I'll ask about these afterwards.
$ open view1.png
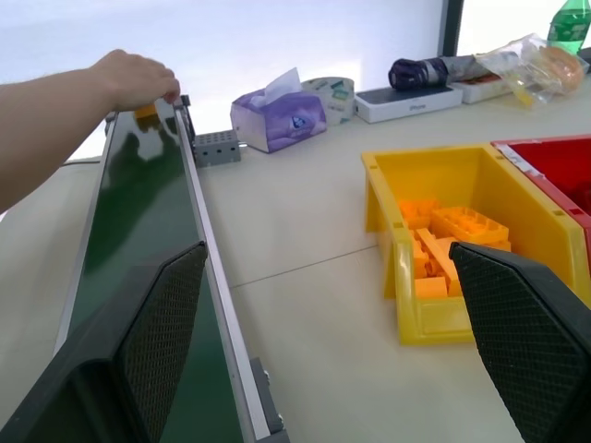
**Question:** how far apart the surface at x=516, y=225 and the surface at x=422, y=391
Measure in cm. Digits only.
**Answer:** 15.0

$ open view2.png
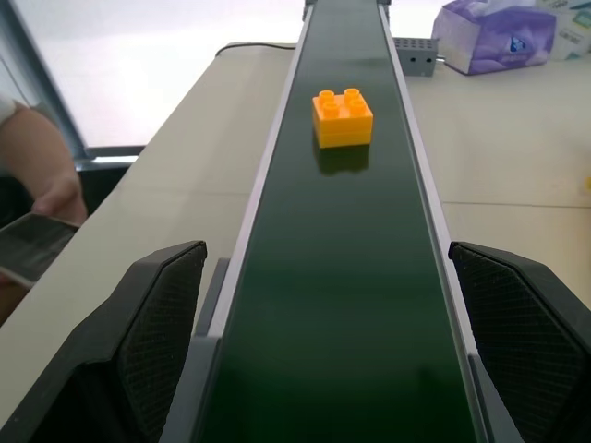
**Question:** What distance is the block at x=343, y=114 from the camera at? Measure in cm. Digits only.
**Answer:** 20.1

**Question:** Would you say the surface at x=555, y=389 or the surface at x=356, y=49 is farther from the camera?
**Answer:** surface at x=356, y=49

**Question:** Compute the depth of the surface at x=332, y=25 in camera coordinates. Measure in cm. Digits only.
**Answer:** 41.0

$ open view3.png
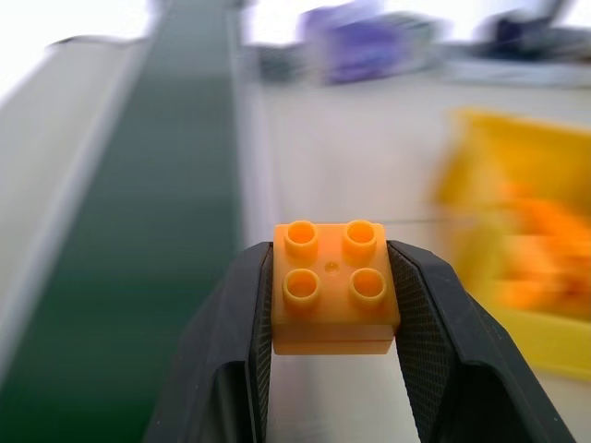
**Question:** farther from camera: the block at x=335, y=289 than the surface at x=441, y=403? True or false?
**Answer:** True

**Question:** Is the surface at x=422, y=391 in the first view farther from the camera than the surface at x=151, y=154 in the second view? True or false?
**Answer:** False

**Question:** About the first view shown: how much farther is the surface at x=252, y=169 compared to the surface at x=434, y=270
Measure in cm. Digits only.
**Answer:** 23.7

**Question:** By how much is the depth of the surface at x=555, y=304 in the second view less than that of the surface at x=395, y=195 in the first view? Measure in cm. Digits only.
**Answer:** 28.6

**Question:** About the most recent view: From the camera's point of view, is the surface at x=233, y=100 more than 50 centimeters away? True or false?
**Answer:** False

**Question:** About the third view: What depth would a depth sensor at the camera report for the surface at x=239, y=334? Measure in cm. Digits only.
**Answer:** 6.3

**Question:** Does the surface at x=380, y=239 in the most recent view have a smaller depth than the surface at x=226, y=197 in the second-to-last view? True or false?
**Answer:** True

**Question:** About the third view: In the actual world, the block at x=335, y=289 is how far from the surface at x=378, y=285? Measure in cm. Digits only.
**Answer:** 1.1

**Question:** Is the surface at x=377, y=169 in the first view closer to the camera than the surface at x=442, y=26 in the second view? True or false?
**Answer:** True

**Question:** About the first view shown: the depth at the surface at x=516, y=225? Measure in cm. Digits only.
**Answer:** 27.9

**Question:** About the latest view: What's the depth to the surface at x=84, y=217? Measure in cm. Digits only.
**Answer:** 15.6

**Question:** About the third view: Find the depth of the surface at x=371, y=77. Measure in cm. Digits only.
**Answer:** 48.9

